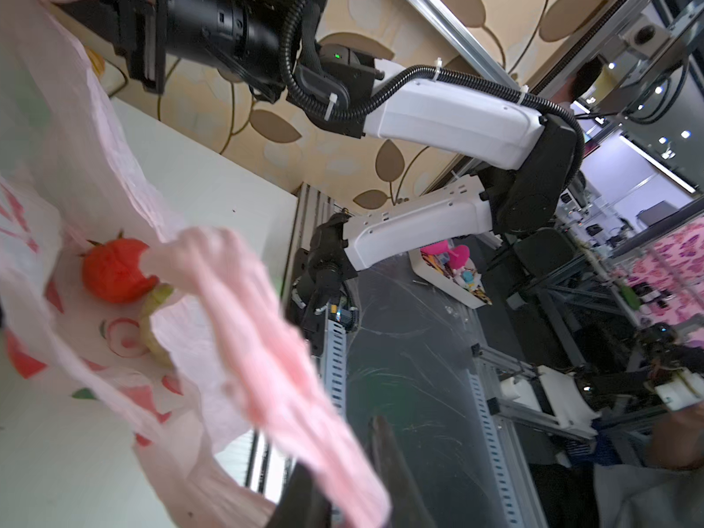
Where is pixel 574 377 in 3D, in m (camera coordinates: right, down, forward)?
(0.598, 0.286, 0.791)

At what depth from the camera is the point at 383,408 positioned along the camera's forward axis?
0.488m

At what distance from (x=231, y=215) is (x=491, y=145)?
42.9cm

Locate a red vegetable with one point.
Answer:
(115, 269)

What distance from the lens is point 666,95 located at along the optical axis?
398 mm

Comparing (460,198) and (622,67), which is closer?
(460,198)

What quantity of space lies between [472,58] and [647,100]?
274mm

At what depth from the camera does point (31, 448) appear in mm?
256

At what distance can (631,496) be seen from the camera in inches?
27.42

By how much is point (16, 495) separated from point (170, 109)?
61.4cm

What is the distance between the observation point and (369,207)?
2.573ft

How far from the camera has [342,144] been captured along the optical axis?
665 mm

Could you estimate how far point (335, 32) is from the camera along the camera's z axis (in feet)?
1.707

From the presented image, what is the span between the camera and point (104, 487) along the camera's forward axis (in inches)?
10.56

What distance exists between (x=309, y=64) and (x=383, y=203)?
54.4 centimetres

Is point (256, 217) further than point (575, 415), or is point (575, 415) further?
point (575, 415)

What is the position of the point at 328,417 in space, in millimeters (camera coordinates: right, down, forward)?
(-7, 41, 84)

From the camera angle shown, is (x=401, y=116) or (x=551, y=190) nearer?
(x=401, y=116)
